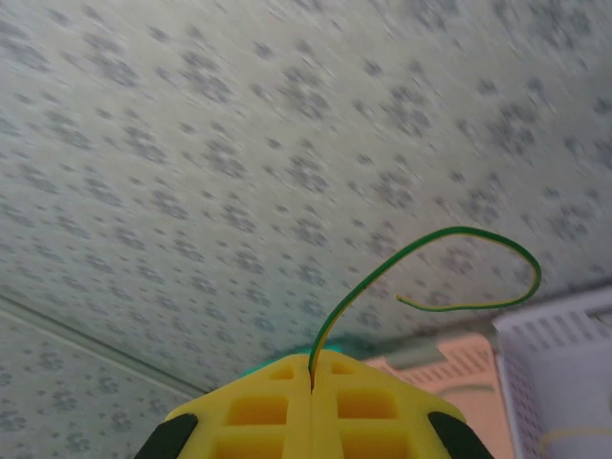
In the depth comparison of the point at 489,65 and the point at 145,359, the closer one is the point at 489,65.
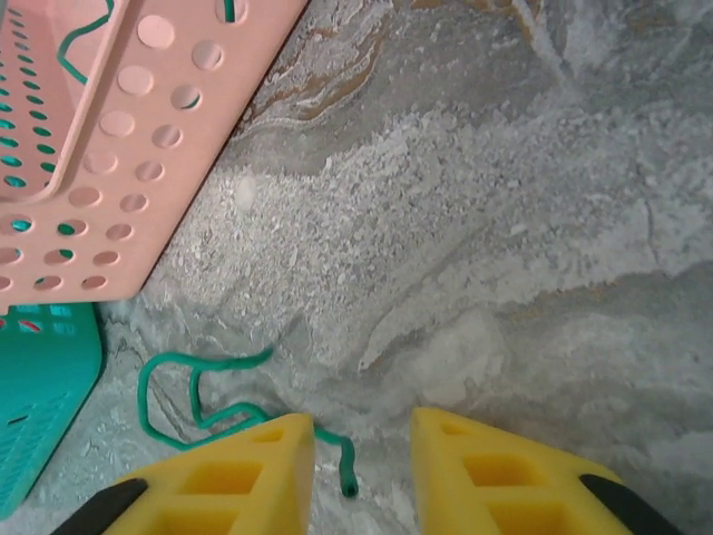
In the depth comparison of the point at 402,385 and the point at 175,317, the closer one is the point at 402,385.
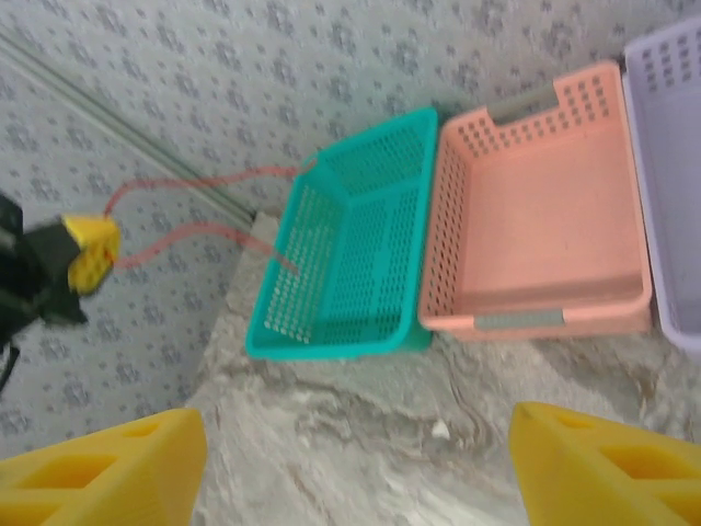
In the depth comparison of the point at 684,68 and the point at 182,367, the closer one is the point at 684,68.
